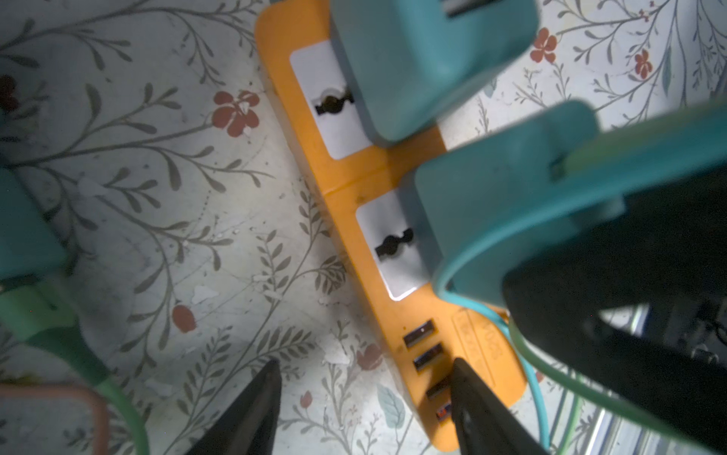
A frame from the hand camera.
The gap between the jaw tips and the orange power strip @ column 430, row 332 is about 1.1 in.
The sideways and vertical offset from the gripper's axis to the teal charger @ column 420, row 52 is 0.4 in right and 3.7 in up.
